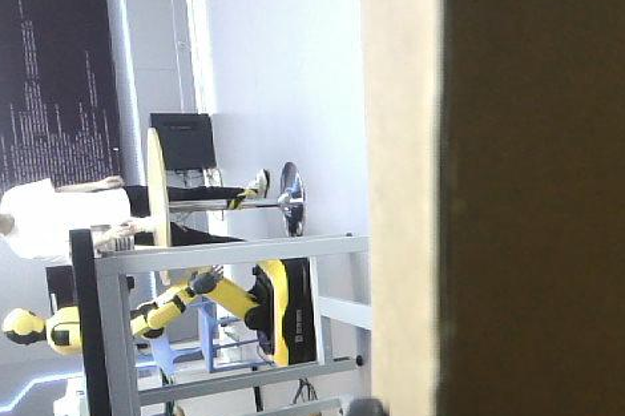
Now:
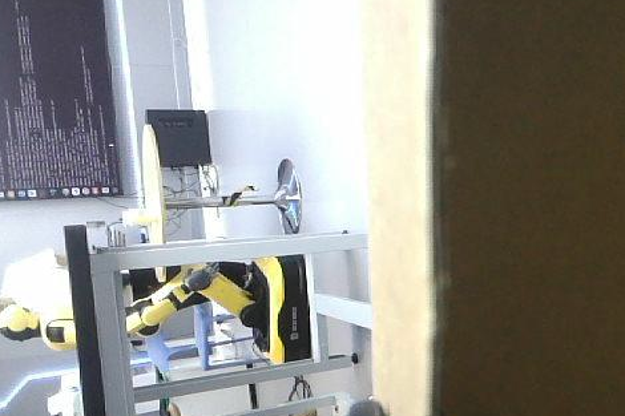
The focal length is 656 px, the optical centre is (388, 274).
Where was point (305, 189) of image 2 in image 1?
[308, 192]
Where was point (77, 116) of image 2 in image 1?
[82, 120]
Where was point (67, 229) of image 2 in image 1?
[72, 233]
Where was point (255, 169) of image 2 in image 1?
[259, 172]
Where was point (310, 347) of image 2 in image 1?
[315, 350]
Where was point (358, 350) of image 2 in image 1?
[362, 352]
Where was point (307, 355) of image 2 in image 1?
[312, 358]
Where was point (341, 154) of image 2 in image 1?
[344, 157]
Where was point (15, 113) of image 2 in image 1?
[20, 118]
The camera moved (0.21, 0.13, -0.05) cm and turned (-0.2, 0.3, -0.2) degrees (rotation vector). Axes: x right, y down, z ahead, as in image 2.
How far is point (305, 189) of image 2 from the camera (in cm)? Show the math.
Same point in image 1: (308, 192)
Lens distortion: small
Corrected for the turn = (308, 192) rotated by (0.2, -0.3, 0.2) degrees = (305, 189)
Disparity in x = 305 − 305 = 0 px, too small to triangulate
Estimated depth ≈ 323.2 cm
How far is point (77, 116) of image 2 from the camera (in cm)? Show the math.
Same point in image 1: (82, 120)
Lens distortion: small
Corrected for the turn = (82, 120) rotated by (0.2, -0.3, 0.2) degrees = (78, 116)
Disparity in x = 78 − 77 = 1 px, too small to triangulate
Estimated depth ≈ 487.9 cm
